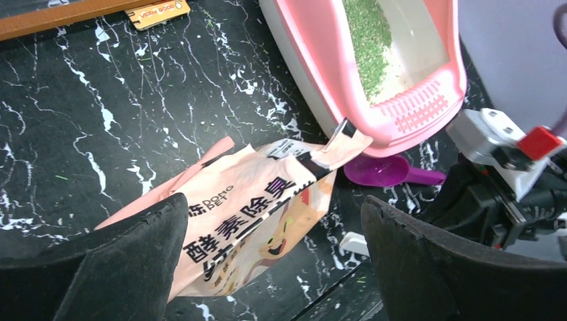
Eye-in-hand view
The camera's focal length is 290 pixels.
The bag at <259, 192> is, relative to the gripper in this image, on the left.
The answer for where the small card is vertically in the image relative to the bag at <259, 192> is up.
In this picture, the bag at <259, 192> is positioned, with respect to the small card, to the right.
